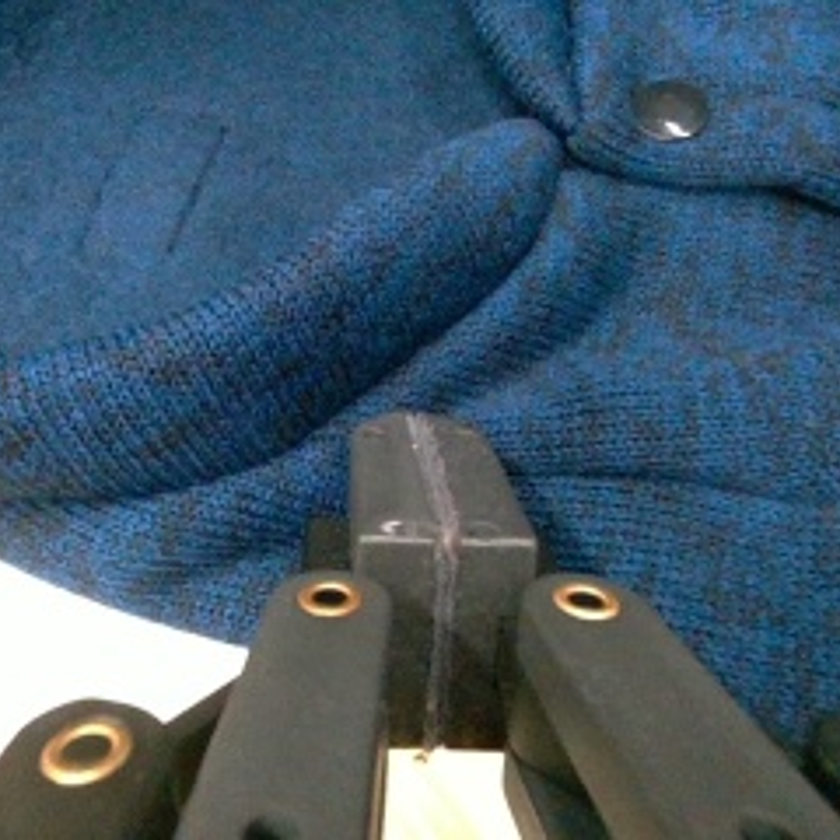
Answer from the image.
To make space for a caption beside the rolled hem, away from the button at x=666, y=110, should the image be padded on the right or left edge? Answer: Left.
If the button at x=666, y=110 and the rolled hem are sorted by x with reverse=True, which ends up last, the rolled hem or the button at x=666, y=110? Answer: The rolled hem.
Turn the image a quarter turn anticlockwise: which of the rolled hem or the button at x=666, y=110 is then nearer the left-hand edge? Answer: The button.
